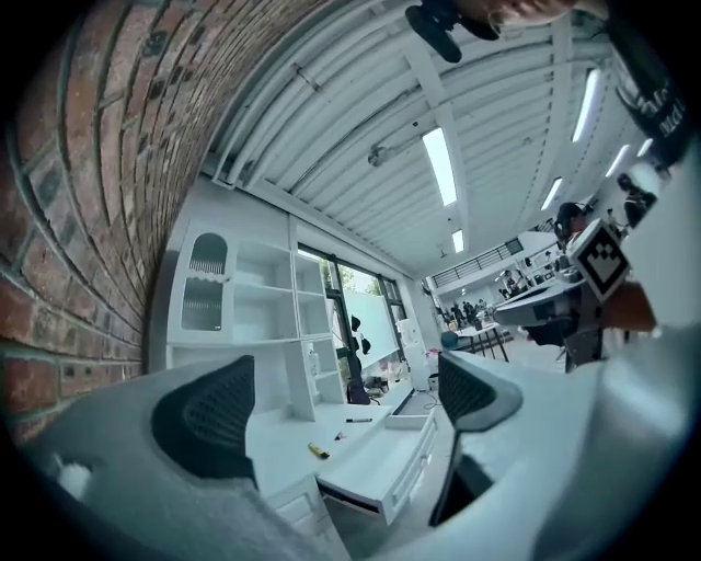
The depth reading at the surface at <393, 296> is 4.31 m.
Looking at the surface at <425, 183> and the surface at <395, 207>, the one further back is the surface at <395, 207>.
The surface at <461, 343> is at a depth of 3.33 m.
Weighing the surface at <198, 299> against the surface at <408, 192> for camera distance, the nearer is the surface at <198, 299>.
